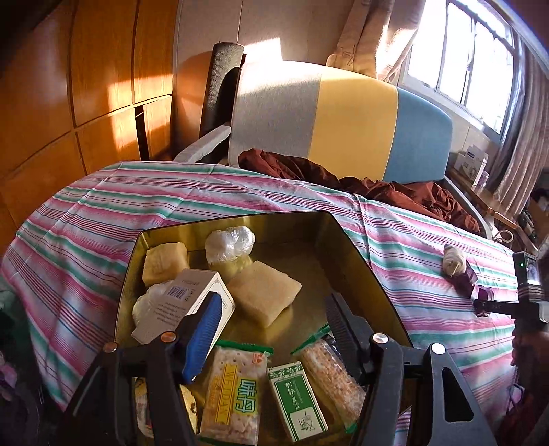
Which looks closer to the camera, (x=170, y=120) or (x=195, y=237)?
(x=195, y=237)

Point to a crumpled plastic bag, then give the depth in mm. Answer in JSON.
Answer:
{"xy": [230, 243], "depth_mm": 263}

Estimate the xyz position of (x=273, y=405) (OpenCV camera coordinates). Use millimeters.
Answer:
(1, 143, 141)

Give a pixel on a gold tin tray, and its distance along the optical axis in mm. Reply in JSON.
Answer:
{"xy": [360, 261], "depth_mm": 240}

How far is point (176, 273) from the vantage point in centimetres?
22.4

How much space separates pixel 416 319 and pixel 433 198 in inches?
20.95

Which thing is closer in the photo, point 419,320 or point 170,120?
point 419,320

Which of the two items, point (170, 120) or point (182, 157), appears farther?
point (170, 120)

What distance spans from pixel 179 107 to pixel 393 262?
4.558 feet

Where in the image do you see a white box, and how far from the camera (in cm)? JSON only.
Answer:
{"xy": [185, 305], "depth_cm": 16.6}

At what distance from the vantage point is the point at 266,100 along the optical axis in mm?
795

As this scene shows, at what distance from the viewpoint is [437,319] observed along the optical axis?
0.229m

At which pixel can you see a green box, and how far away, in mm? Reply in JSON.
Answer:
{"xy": [297, 397], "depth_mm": 136}

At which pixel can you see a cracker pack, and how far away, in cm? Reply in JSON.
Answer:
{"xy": [237, 391], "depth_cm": 14.5}

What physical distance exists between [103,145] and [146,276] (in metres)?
0.834

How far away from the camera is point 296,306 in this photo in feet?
0.803

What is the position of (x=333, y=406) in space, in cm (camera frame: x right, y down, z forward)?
(5.6, 15.3, 14.3)

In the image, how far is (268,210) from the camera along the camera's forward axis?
0.373 meters

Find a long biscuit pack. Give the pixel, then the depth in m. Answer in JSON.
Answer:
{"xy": [329, 371], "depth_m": 0.162}

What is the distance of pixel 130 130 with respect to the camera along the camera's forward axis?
75.5 cm

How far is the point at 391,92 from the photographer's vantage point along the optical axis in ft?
2.225

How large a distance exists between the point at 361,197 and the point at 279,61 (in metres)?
0.794

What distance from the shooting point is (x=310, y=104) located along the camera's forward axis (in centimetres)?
77.4
